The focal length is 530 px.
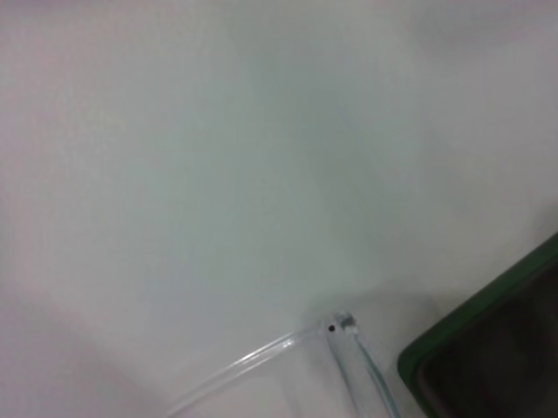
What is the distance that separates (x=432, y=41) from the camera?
0.23m

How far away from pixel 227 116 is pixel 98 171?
55 millimetres

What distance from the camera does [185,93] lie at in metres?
0.21

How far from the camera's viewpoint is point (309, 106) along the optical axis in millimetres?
219

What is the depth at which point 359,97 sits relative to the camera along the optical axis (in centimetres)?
22.2

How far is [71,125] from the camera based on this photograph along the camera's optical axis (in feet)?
0.67

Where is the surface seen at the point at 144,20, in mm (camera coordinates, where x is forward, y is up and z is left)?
(206, 74, 54)

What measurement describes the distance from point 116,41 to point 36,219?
0.07 meters

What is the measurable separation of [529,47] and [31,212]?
21.8 cm

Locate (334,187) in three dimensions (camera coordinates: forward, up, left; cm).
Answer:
(22.1, 1.0, -2.1)

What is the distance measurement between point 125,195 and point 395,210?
111 millimetres

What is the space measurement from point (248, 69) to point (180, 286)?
0.09m

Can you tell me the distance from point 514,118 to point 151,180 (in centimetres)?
15.9

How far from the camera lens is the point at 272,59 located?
216 millimetres

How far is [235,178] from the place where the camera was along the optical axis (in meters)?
0.21

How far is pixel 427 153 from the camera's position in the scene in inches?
8.99

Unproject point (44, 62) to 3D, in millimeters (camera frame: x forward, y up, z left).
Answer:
(201, 56, 91)

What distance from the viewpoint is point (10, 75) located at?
19.9cm
